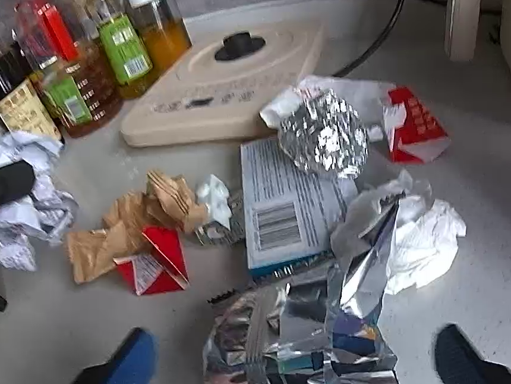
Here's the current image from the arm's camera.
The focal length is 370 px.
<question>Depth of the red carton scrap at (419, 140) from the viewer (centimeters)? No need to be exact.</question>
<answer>Its depth is about 23 cm.</answer>
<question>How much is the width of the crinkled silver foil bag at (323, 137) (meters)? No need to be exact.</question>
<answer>Roughly 0.05 m.</answer>
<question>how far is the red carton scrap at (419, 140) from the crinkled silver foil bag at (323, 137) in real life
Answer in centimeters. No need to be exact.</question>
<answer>Straight line: 9 cm.</answer>
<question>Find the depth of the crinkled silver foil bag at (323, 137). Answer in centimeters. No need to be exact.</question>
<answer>Looks like 17 cm.</answer>
